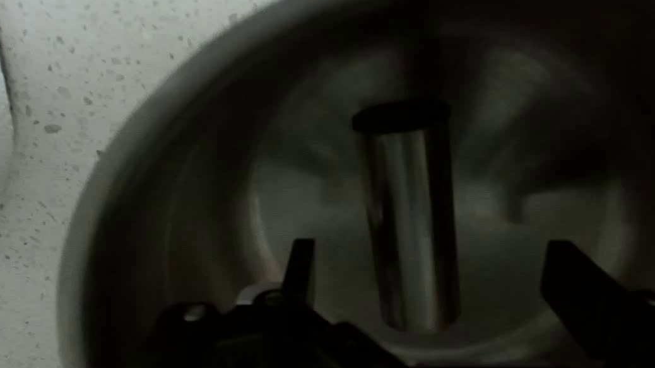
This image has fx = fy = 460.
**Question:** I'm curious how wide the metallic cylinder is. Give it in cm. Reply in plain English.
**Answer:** About 3.0 cm, judging by the image.

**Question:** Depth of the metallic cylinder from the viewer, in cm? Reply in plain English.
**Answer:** Approximately 16.0 cm.

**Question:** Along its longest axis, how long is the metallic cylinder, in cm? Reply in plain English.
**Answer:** Somewhere around 8.5 cm.

